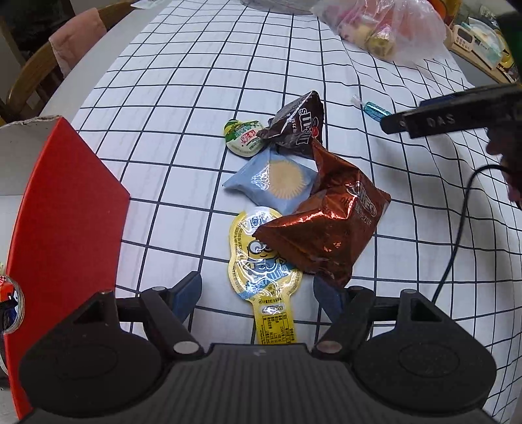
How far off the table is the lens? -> It's 184 mm up.
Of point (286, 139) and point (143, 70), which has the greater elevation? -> Point (286, 139) is higher.
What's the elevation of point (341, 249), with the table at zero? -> Its height is 43 mm.
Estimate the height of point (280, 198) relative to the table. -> Its height is 15 mm.
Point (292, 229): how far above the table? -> Its height is 47 mm.
